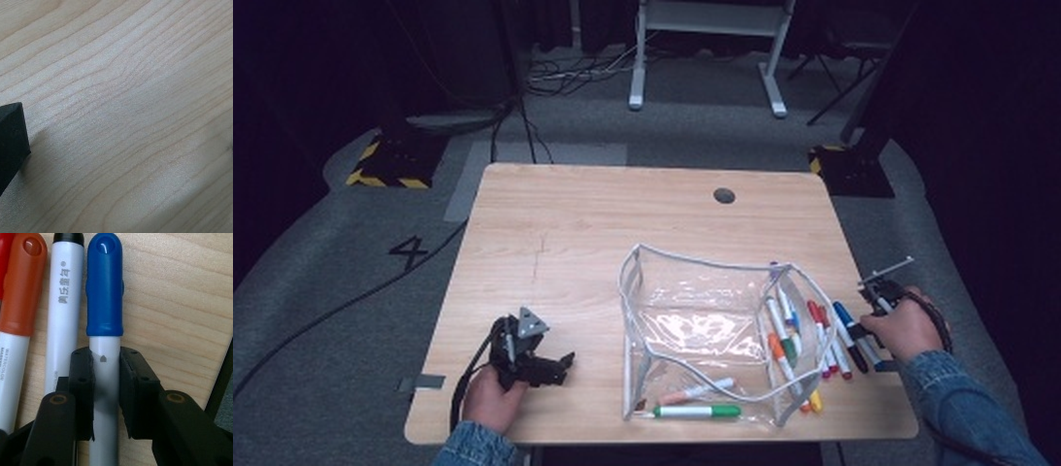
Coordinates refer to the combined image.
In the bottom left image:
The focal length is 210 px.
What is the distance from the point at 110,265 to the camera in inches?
3.04

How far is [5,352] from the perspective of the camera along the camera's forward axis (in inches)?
3.61

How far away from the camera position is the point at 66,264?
80mm

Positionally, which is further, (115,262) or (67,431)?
(115,262)

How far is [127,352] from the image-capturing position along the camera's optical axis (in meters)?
0.086

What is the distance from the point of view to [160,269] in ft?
0.361

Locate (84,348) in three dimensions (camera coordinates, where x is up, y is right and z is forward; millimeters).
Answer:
(1, -13, 84)

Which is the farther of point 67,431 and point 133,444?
point 133,444

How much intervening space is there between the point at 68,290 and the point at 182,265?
0.064 metres

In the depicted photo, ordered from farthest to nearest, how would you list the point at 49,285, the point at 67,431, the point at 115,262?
1. the point at 49,285
2. the point at 115,262
3. the point at 67,431

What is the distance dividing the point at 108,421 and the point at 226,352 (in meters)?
0.075

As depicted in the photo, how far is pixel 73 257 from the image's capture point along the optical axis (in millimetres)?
78

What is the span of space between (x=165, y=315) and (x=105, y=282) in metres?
0.046

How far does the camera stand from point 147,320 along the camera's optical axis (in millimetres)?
112

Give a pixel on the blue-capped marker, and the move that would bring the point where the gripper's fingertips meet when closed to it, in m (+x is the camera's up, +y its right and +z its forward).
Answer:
(104, 286), offset (0.030, 0.003, -0.035)

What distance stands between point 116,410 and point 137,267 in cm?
7.0

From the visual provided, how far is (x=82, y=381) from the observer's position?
0.066 m

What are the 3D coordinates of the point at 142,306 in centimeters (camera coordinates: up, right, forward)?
(2.2, 1.3, 11.1)
